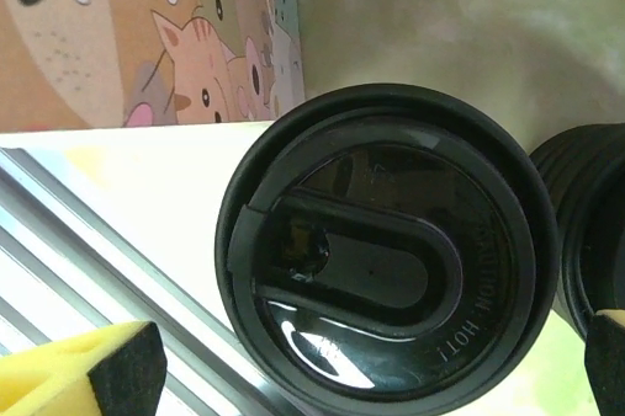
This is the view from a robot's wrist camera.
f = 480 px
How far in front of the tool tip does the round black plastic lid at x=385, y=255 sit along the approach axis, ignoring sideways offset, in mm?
22 millimeters
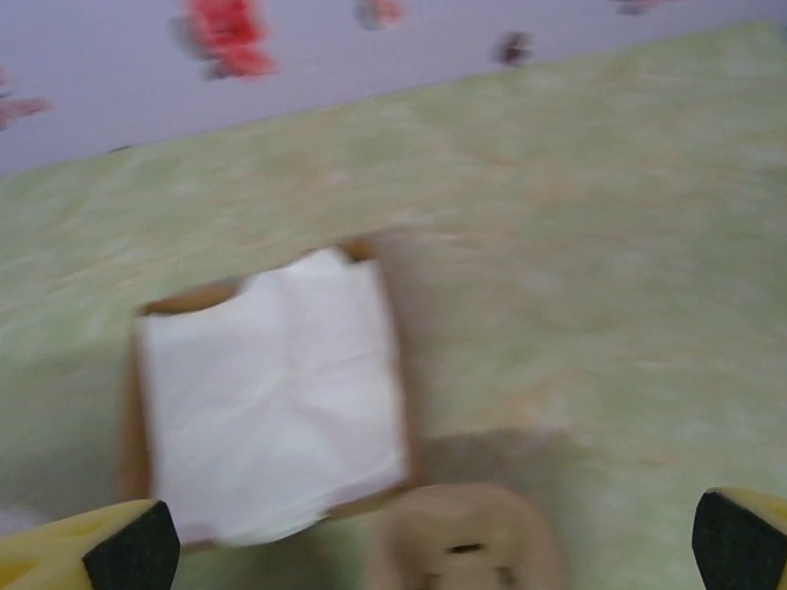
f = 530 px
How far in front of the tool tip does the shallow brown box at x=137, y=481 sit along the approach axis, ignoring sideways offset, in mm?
229 millimeters
